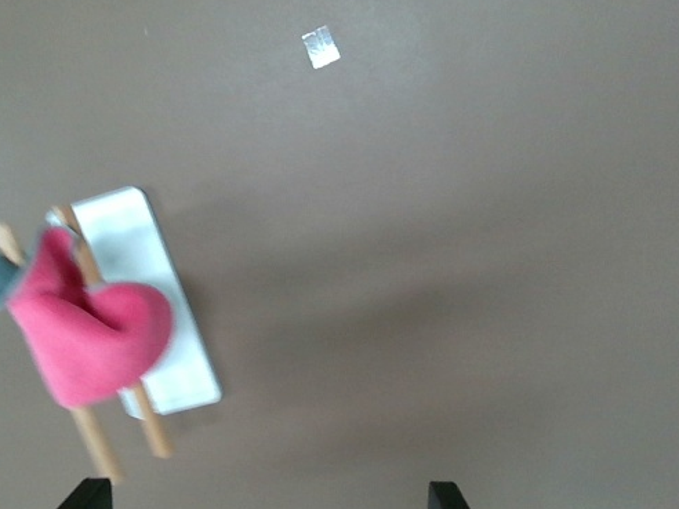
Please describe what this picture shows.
A soft pink item rests across light wooden rods beside a pale rectangular panel on a grey-brown surface, with a small silvery-white scrap farther away and two dark gripper tips at the bottom edge.

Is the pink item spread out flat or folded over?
Folded over

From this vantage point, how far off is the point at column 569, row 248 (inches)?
Estimated at 20.4 inches.

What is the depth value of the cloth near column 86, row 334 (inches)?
Close to 16.0 inches.

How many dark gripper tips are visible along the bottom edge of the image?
Two

